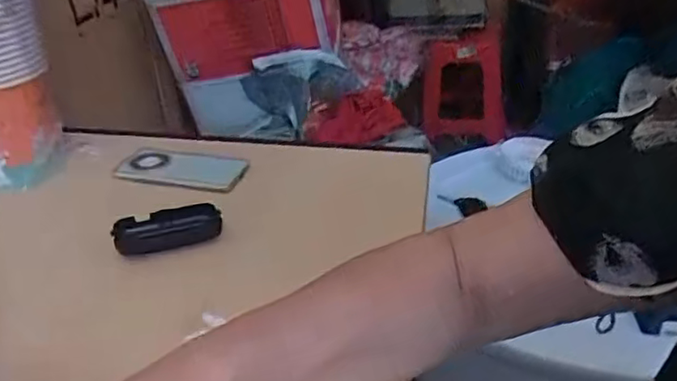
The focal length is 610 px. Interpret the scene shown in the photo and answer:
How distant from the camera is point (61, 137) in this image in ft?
2.87

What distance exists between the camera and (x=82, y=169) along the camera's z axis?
0.81 metres

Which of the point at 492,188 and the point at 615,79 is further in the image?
the point at 615,79

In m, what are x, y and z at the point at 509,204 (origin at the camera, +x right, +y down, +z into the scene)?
(0.110, 0.009, 0.392)

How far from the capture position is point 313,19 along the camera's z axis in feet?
5.12

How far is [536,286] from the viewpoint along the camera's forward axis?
0.38 metres

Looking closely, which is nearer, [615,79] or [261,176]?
[261,176]

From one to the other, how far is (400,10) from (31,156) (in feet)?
6.46

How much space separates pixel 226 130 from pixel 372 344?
118.4 centimetres

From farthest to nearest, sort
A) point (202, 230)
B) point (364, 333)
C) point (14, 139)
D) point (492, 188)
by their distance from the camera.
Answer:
point (492, 188), point (14, 139), point (202, 230), point (364, 333)

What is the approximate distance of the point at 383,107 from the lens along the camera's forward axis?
144.4 centimetres

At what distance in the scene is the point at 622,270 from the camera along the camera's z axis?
314 mm

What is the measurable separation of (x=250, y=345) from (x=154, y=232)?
1.407 feet

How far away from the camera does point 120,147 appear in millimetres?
855

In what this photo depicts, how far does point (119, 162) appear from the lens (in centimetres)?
81.9

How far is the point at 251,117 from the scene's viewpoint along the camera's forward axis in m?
1.45

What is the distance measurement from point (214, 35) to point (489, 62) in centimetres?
174.2

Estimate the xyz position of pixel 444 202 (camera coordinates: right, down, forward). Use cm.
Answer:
(16.8, 1.9, 96.1)

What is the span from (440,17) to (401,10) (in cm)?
22.7

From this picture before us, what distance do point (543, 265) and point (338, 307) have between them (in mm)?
137

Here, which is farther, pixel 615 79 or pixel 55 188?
pixel 615 79

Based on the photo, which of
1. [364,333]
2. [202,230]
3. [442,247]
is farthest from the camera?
[202,230]

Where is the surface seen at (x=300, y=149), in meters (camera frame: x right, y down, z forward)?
(-0.055, -0.058, 0.862)
